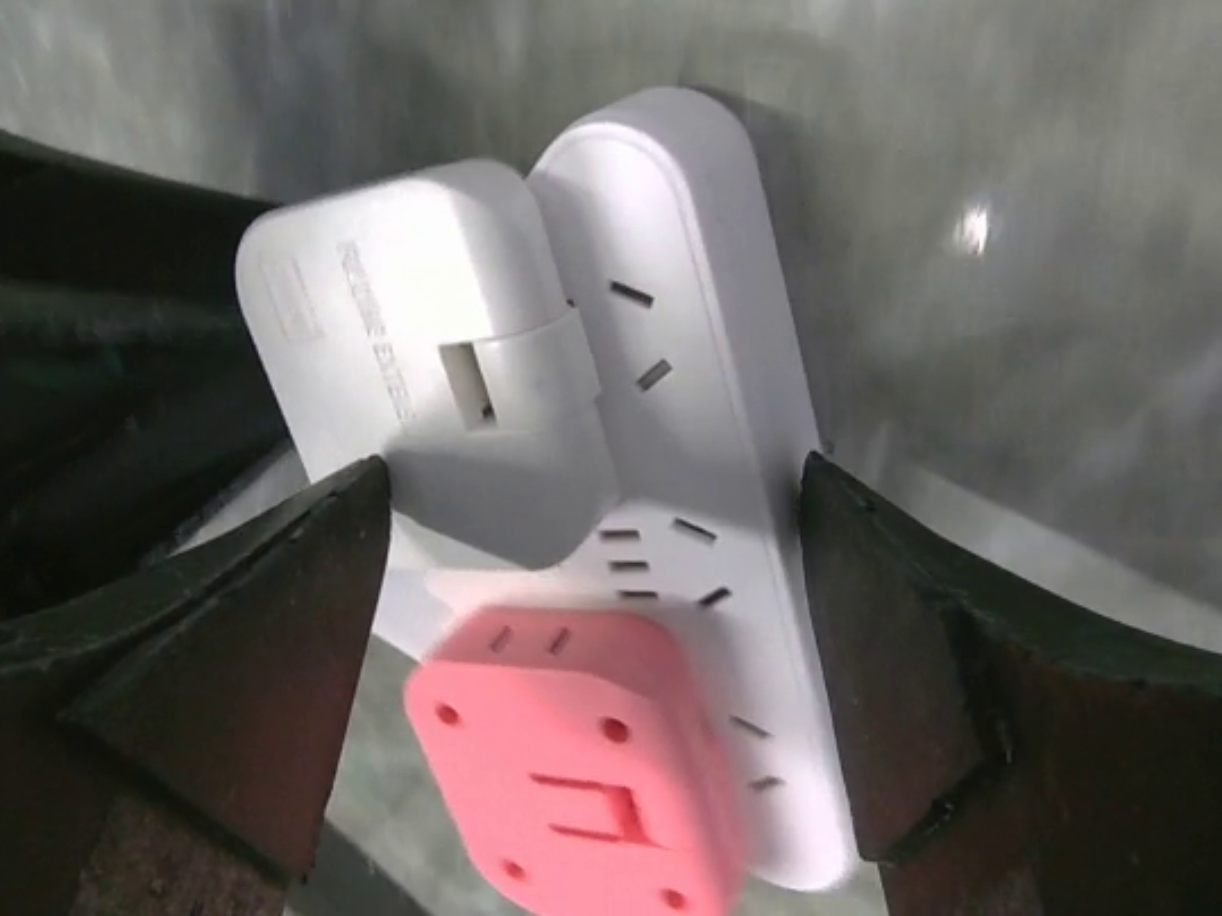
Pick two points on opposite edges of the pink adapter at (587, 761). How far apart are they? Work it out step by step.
True size ≈ 5.6 cm
Endpoints: (429, 761), (726, 761)
Apparent size = 726 - 429 = 297 px
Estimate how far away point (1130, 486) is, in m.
0.135
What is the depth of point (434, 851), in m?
0.355
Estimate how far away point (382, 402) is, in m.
0.143
